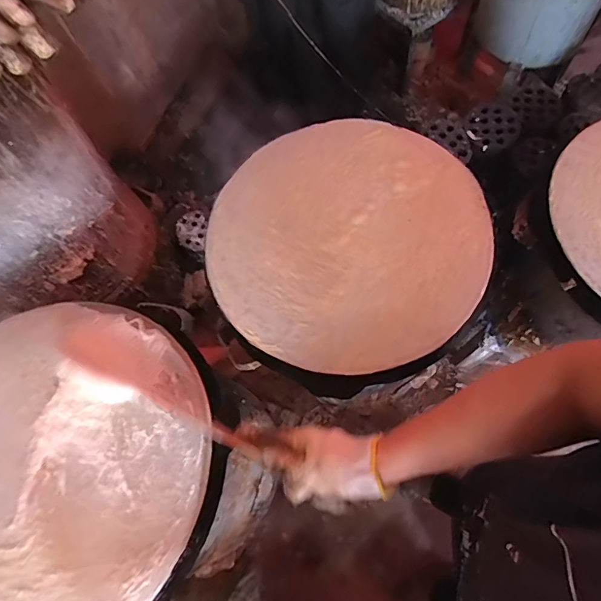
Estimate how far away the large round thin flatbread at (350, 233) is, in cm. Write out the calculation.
Endpoints: (204, 247), (495, 247)
Real size ≈ 39.3 cm
Size in pixels = 495 − 204 = 291 px
Focal length ≈ 430 px
Depth = focal length × real size / size in pixels = 430 × 39.3 / 291 = 58.1 cm
